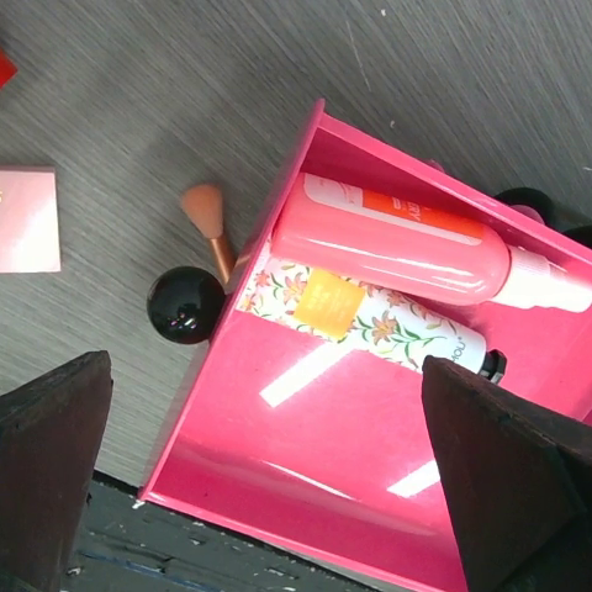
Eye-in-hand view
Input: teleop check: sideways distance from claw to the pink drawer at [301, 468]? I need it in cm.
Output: right 1.6cm
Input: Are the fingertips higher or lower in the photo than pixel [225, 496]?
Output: higher
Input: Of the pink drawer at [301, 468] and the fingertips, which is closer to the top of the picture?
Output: the fingertips
